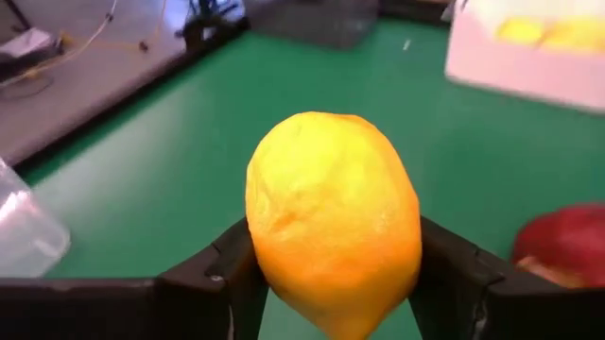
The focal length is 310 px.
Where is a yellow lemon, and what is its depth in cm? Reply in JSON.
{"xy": [333, 211], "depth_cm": 7.3}
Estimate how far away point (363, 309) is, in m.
0.07
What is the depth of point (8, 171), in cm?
21.3
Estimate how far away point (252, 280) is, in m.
0.08
